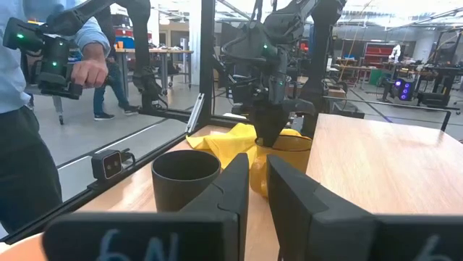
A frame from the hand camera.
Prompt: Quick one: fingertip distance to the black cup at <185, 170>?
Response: Around 20.0 centimeters

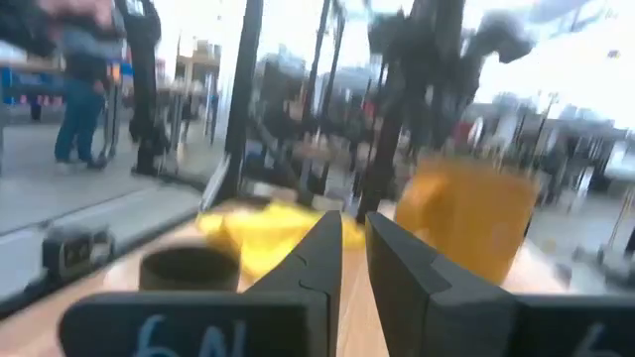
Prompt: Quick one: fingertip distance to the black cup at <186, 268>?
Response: Around 22.0 centimeters

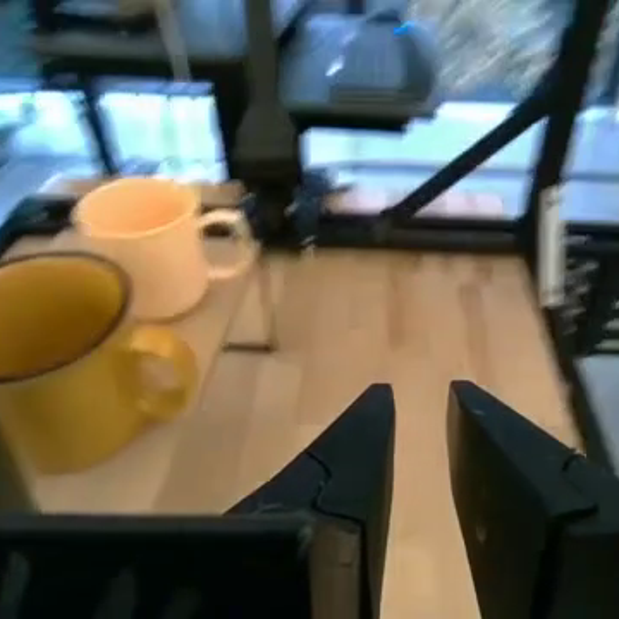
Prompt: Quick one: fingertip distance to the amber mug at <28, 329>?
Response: Around 35.6 centimeters

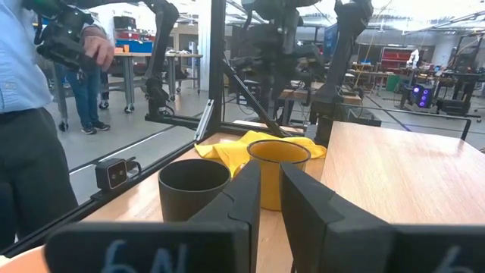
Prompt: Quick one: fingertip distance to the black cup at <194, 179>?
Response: Around 20.0 centimeters

